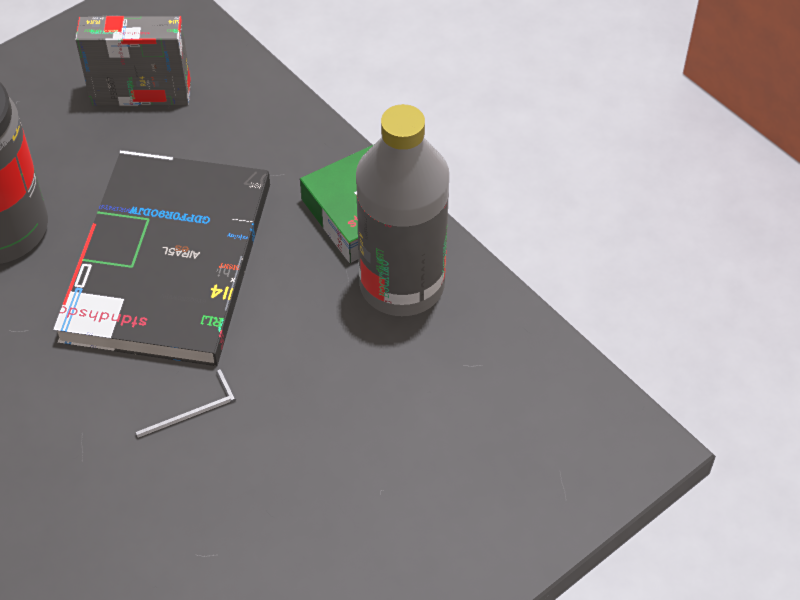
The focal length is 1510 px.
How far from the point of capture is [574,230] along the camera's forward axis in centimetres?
209.4

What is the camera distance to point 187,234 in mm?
1173

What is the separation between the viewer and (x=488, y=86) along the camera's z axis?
2256mm

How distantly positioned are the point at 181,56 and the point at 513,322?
0.354m

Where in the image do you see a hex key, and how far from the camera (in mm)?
(195, 411), 1093 mm

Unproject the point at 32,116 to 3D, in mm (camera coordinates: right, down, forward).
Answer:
(-310, -155, 1270)

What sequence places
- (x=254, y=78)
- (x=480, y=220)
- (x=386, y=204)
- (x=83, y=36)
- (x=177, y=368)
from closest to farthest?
(x=386, y=204), (x=177, y=368), (x=83, y=36), (x=254, y=78), (x=480, y=220)

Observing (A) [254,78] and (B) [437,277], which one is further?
(A) [254,78]

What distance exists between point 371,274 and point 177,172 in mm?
199

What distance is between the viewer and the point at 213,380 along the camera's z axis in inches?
43.88

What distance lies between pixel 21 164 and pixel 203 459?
0.260 m

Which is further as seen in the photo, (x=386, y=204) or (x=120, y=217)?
(x=120, y=217)

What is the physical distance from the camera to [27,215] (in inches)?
45.36

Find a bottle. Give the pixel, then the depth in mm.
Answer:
(402, 216), 1052 mm

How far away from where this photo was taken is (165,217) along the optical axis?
1.183 m

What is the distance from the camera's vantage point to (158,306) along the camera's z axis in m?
1.132

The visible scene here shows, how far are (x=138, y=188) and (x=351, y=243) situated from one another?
0.182 m

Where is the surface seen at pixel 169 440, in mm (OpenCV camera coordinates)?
(-166, 101, 1084)

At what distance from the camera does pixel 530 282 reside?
80.33 inches
